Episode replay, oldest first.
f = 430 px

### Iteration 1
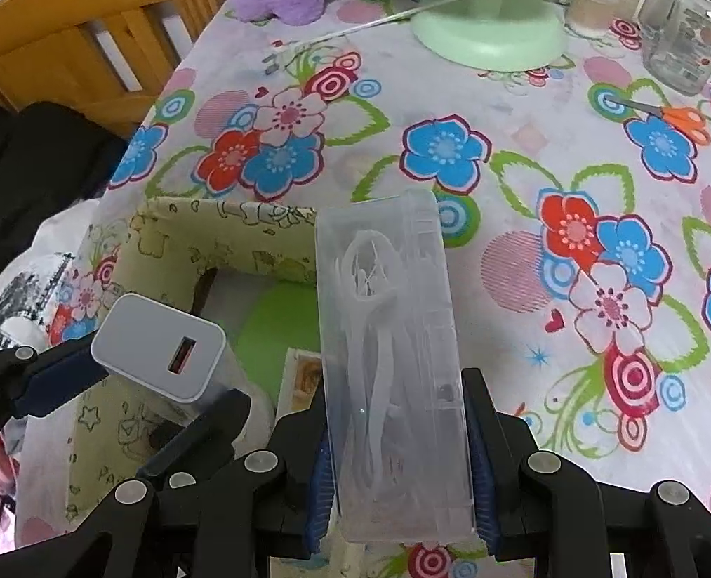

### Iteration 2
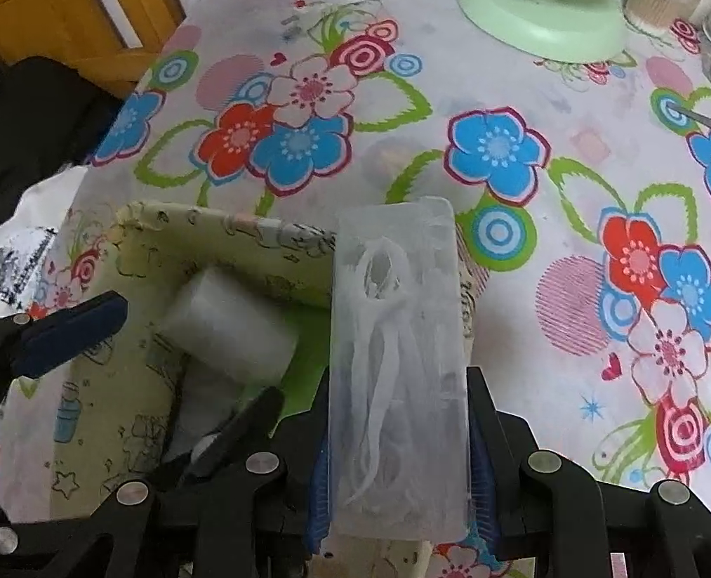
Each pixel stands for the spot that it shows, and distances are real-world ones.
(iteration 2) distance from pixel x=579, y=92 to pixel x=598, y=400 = 24 centimeters
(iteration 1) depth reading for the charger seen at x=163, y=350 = 13 centimeters
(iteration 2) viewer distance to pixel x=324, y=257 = 17 centimeters
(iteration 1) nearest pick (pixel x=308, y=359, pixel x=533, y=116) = pixel x=308, y=359
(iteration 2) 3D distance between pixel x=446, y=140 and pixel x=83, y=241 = 29 centimeters
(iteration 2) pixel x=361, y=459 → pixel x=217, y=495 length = 4 centimeters
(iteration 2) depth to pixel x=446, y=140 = 29 centimeters
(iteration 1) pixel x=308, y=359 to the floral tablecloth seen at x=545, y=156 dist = 26 centimeters
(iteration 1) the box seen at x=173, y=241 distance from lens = 26 centimeters
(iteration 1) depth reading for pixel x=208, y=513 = 7 centimeters
